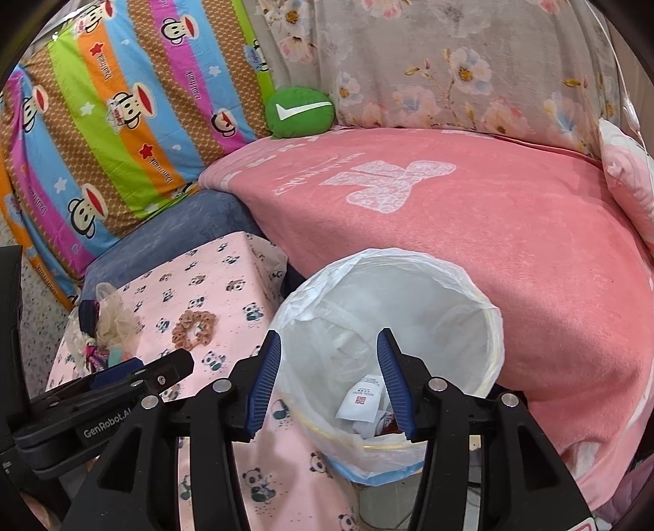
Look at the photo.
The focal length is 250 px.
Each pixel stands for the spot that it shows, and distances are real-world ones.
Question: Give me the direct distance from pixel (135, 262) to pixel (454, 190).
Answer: About 34.2 inches.

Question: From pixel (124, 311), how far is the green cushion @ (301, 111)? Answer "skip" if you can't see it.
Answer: About 44.9 inches.

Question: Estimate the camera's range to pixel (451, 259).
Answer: About 11.5 inches.

